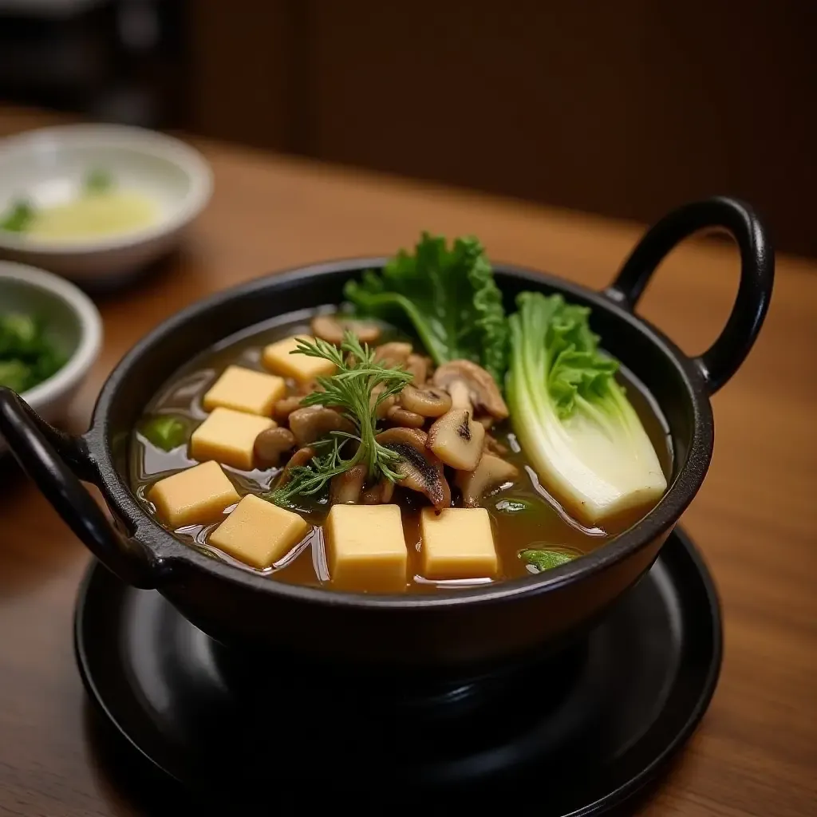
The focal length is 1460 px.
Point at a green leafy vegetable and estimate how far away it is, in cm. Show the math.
Location: (576, 413)
Opposite edges: (522, 293), (620, 513)
Apparent span = sqrt((620 - 522)**2 + (513 - 293)**2) = 241 px
Real span ~ 8.7 cm
Distance = focal length * real span / apparent span = 1460 * 8.7 / 241 = 52.7 cm
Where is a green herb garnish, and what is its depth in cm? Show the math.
Location: (353, 408)
Opposite edges: (320, 490), (366, 345)
Apparent span = sqrt((366 - 320)**2 + (490 - 345)**2) = 152 px
Real span ~ 5.0 cm
Distance = focal length * real span / apparent span = 1460 * 5.0 / 152 = 48.0 cm
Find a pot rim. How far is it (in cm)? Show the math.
Location: (503, 590)
Opposite edges: (96, 472), (709, 452)
Apparent span = sqrt((709 - 96)**2 + (472 - 452)**2) = 613 px
Real span ~ 18.4 cm
Distance = focal length * real span / apparent span = 1460 * 18.4 / 613 = 43.8 cm
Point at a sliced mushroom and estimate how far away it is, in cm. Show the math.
Location: (417, 465)
Opposite edges: (390, 428), (447, 507)
Apparent span = sqrt((447 - 390)**2 + (507 - 428)**2) = 97 px
Real span ~ 3.2 cm
Distance = focal length * real span / apparent span = 1460 * 3.2 / 97 = 48.2 cm
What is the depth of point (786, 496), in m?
0.583
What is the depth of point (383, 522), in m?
0.454
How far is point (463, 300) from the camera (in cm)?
57.4
